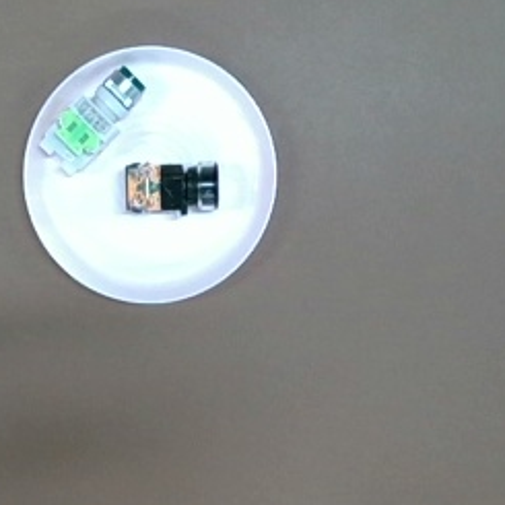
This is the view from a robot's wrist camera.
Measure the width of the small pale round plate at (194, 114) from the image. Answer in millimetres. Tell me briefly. The small pale round plate at (194, 114) is roughly 184 millimetres across.
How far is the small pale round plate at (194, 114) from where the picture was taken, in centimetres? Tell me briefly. From the lens, the small pale round plate at (194, 114) is about 58.7 centimetres away.
